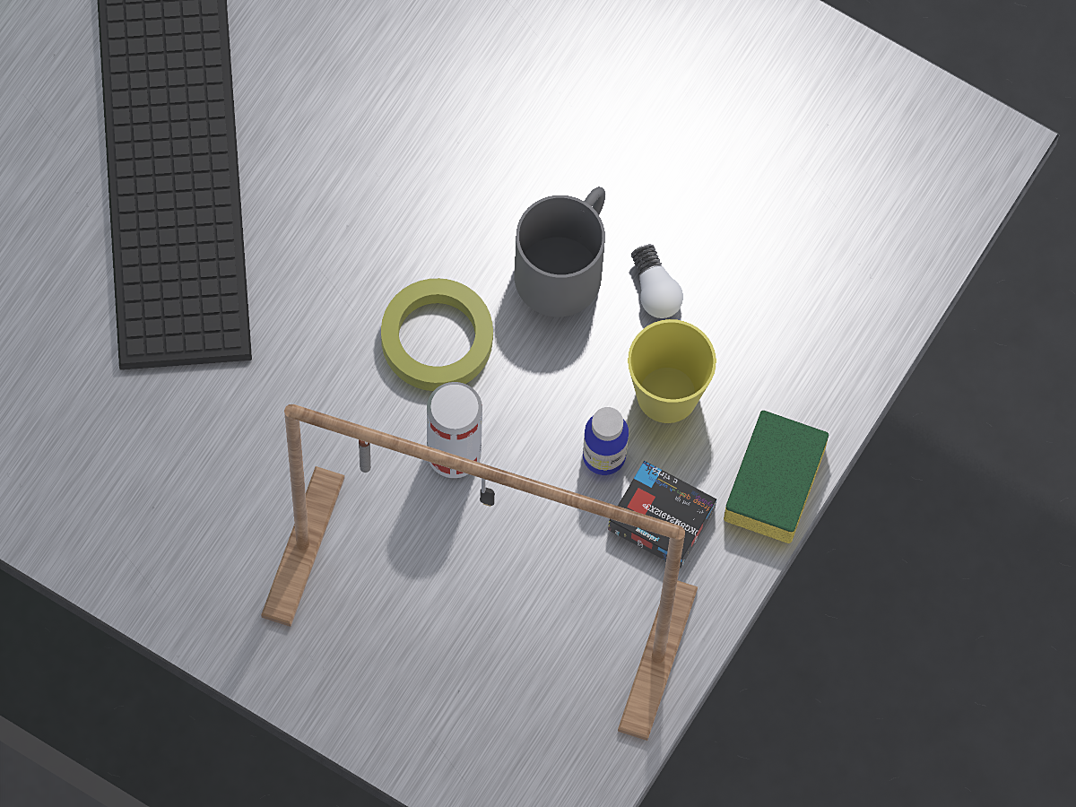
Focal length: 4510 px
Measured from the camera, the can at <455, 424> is 427 cm away.
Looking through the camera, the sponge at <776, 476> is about 436 cm away.
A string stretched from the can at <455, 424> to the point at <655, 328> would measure 23 cm.
